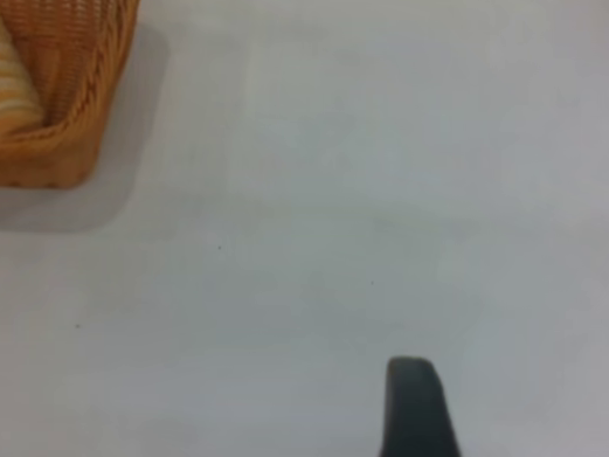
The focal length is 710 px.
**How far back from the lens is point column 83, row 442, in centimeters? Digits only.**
41

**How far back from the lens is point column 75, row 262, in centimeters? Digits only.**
46

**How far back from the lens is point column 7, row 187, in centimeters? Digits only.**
49

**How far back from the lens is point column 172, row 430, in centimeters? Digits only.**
41

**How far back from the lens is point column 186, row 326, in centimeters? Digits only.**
44

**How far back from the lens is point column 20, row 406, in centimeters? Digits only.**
41

